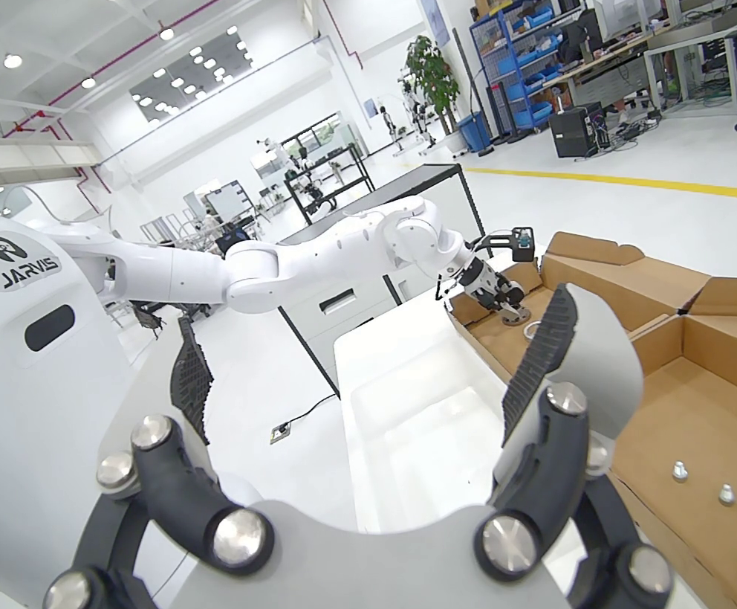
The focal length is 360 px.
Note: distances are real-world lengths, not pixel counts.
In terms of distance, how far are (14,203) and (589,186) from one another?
25.896ft

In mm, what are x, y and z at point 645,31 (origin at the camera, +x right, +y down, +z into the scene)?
(2761, -2732, 3210)

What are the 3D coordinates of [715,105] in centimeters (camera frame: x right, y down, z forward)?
(302.0, -172.8, 276.2)

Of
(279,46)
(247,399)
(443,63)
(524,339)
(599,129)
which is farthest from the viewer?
(279,46)

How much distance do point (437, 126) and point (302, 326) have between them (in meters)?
5.765

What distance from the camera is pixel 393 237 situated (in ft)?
1.923

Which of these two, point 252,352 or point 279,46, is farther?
point 279,46

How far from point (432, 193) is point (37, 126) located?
25.859 feet

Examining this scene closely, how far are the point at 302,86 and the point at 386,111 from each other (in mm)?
1521

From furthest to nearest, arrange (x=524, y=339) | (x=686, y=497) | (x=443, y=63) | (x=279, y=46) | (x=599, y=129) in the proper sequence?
(x=279, y=46) > (x=443, y=63) > (x=599, y=129) > (x=524, y=339) > (x=686, y=497)

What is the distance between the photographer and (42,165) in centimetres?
540.9

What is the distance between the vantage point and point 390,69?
20.120 ft

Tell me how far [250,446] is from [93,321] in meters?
1.943

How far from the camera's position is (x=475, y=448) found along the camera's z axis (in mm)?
491

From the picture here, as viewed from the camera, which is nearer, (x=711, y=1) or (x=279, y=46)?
(x=711, y=1)

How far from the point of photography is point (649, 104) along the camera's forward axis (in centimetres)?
347.6

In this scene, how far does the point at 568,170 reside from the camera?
3222mm

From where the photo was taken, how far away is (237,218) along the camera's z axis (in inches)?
211.70

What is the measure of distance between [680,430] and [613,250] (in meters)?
0.499

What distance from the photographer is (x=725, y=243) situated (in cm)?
153.4

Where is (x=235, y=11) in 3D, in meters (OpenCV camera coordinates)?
(-2.224, -4.835, 5.707)

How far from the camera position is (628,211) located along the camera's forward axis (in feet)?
7.151
